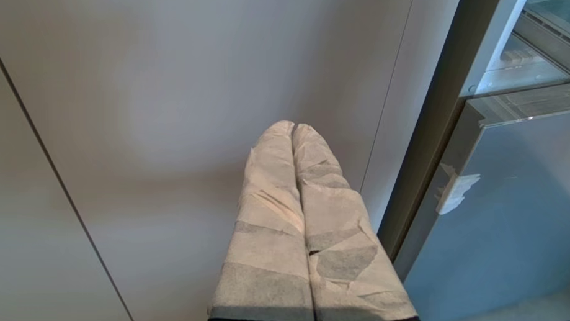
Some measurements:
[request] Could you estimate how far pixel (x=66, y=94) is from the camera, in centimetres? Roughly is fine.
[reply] 43 centimetres
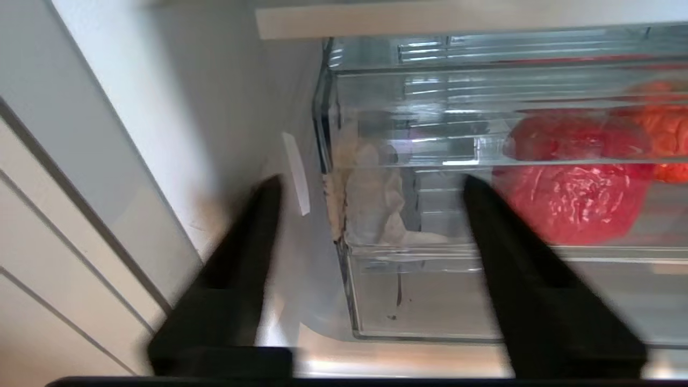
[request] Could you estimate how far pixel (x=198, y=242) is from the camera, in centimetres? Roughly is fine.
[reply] 13 centimetres
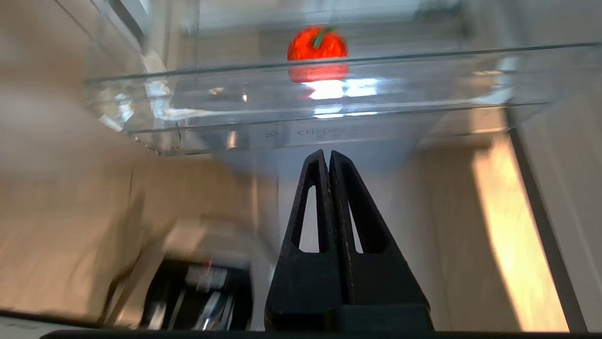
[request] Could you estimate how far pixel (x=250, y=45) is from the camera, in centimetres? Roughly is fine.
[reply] 49 centimetres
